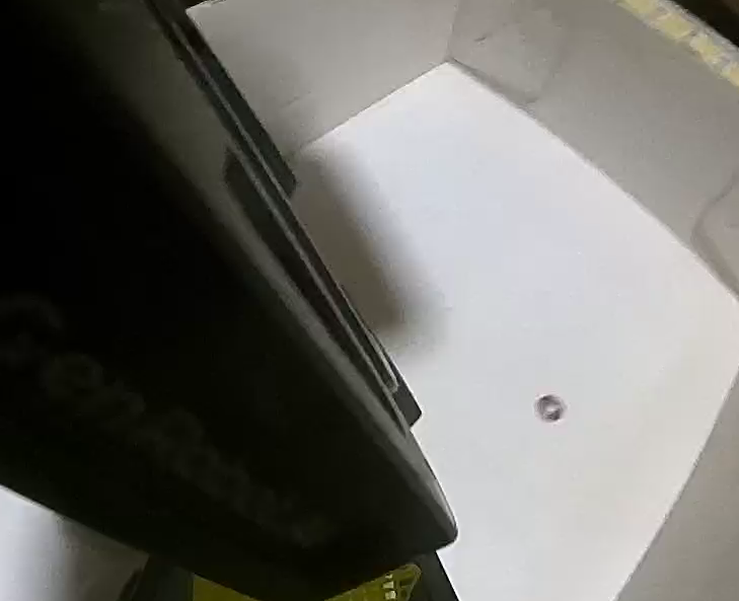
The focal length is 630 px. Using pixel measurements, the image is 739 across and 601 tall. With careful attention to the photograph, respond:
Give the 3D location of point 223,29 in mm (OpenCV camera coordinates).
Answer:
(-41, -82, 171)

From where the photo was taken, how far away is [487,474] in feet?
0.537

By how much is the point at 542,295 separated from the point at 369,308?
5.9 cm

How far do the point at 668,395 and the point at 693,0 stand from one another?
2.614 ft

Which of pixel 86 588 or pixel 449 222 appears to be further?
pixel 449 222

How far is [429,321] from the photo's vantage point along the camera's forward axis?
187 mm

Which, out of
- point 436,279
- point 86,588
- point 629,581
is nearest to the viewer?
point 86,588

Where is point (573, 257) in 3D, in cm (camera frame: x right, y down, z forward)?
(7.2, -1.6, 21.2)

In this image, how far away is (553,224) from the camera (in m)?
0.219

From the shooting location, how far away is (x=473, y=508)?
15.8 centimetres

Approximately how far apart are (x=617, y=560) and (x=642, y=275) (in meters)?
0.106

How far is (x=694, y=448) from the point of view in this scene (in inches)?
7.13

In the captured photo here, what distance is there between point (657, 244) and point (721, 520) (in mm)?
118

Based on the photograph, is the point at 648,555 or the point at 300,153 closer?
the point at 648,555

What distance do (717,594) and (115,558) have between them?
5.77 inches

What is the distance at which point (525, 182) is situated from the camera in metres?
0.228

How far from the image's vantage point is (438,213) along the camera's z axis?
21.1 centimetres

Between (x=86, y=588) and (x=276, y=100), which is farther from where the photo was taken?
(x=276, y=100)

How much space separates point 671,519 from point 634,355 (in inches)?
2.22

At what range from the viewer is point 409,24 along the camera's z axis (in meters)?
0.239

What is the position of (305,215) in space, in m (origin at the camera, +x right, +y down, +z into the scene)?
(-0.020, -0.028, 0.201)

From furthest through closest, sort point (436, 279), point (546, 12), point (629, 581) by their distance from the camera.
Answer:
point (546, 12) > point (436, 279) > point (629, 581)

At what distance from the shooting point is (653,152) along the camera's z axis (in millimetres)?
226
